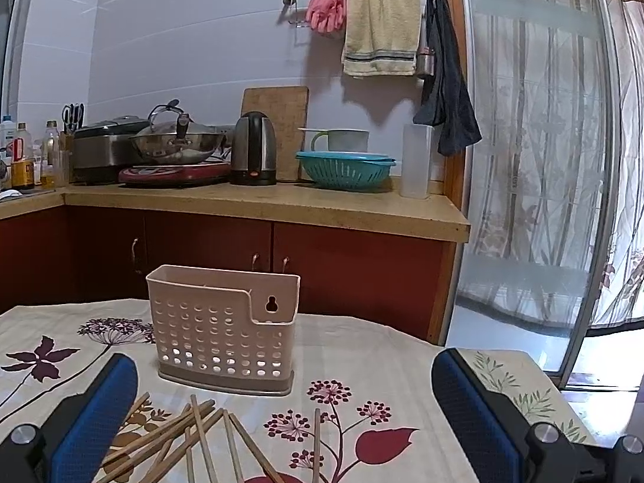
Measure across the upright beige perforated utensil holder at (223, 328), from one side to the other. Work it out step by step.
Real span ≈ 15.8 cm
Edge pixels: (215, 389), (224, 270)
Span in the image = √((224 - 215)² + (389 - 270)²) = 119 px
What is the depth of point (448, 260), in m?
0.691
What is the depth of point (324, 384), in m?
0.467
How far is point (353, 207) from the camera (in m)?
0.743
